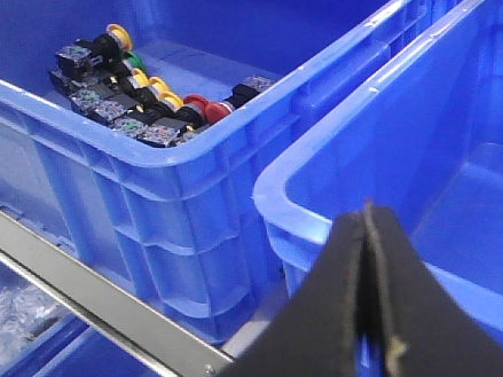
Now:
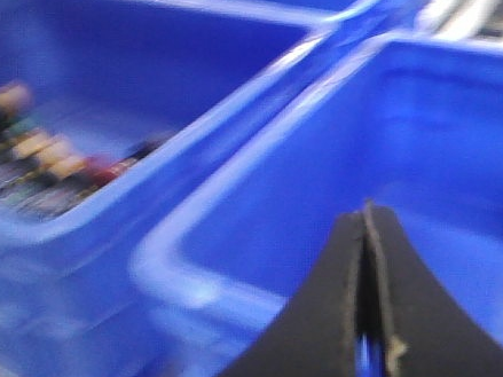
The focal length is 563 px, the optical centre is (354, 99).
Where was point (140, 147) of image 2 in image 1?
[238, 89]
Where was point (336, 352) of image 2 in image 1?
on the gripper
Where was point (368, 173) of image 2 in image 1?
[464, 132]
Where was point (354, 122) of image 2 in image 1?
[456, 77]
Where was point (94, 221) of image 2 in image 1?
[207, 155]
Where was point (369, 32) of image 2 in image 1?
out of view
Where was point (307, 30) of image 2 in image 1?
out of view
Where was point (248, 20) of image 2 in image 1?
out of view
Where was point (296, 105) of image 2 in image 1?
[401, 56]
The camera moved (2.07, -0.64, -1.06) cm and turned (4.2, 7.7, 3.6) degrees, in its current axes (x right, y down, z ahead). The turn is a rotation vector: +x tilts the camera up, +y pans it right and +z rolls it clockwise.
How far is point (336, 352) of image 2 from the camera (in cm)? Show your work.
Match in image 1: it moves with the camera, so can't triangulate
Depth ≈ 6.7 cm
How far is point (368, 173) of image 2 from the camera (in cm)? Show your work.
Match in image 1: (464, 132)
Lens distortion: small
Without the rotation = (464, 132) rotated by (-4.2, -7.7, -3.6) degrees = (391, 168)
Disparity in x = 391 − 368 = 23 px
Pixels from centre = 391 − 354 = 37 px
Depth = (focal length × move right − pixels from centre × move ahead) ÷ disparity = (563 × 2.07 − 37 × (-1.06)) ÷ 23 = (1165.41 − (-39.22)) ÷ 23 = 1204.63 ÷ 23 = 52.4 cm
